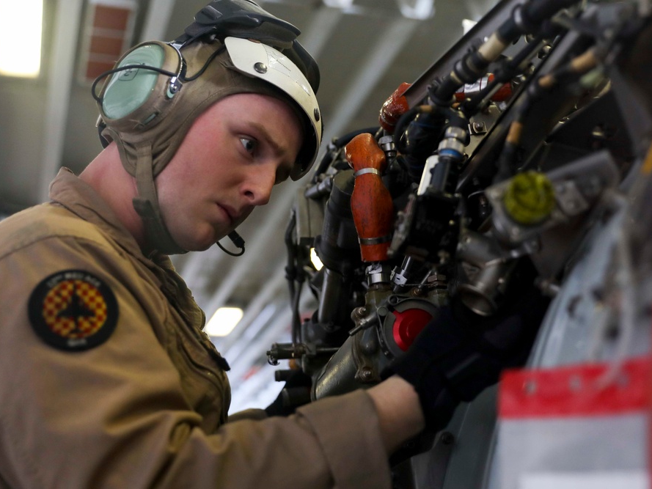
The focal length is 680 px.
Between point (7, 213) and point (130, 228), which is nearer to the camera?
point (130, 228)

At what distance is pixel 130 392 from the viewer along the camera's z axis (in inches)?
32.2

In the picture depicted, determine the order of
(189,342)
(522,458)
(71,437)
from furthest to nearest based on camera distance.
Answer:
1. (189,342)
2. (71,437)
3. (522,458)

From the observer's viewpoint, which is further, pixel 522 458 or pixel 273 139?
pixel 273 139

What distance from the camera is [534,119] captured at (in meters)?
0.92

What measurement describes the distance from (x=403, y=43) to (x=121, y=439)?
9.59ft

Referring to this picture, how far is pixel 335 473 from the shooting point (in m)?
0.84

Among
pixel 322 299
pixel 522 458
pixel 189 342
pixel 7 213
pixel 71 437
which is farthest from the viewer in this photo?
pixel 7 213

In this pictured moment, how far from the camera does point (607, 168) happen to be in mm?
701

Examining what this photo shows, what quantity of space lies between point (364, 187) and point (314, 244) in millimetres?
378

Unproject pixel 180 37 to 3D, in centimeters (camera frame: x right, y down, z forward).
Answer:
(-30, -42, 139)

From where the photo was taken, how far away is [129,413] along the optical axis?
823 mm

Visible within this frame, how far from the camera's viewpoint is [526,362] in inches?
33.7

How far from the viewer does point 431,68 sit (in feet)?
4.15

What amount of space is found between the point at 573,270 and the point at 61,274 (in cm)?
64

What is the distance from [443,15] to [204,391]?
2616 millimetres

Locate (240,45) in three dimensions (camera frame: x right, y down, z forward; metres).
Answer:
(-0.16, -0.38, 1.30)

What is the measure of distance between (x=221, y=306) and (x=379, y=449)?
6.43 metres

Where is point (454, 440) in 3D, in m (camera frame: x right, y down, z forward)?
(0.21, 0.31, 1.09)

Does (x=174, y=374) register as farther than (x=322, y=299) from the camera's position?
No

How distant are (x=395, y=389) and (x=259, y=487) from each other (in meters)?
0.22

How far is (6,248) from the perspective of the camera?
93 centimetres

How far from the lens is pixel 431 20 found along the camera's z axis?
10.7 ft
